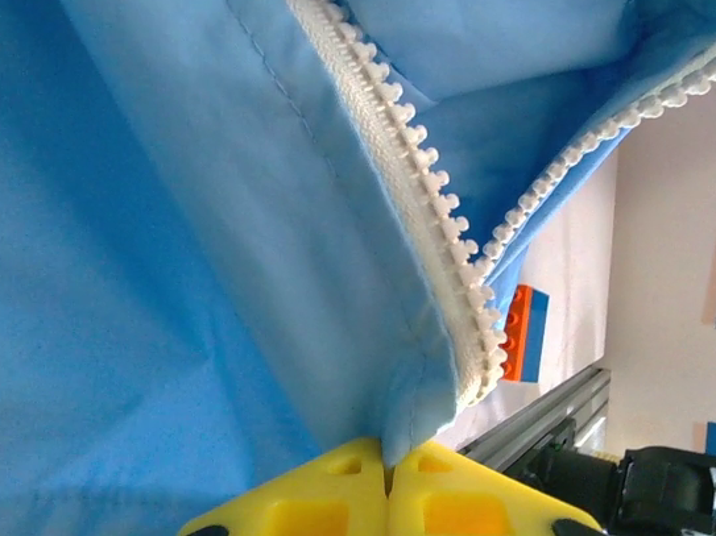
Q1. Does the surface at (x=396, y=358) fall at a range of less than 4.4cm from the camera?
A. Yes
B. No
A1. B

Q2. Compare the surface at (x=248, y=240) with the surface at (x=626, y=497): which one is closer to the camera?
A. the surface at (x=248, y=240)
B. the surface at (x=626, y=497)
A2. A

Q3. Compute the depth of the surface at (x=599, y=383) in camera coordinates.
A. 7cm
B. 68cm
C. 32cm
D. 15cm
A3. B

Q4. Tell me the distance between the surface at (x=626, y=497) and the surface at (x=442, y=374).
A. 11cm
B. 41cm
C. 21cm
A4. B

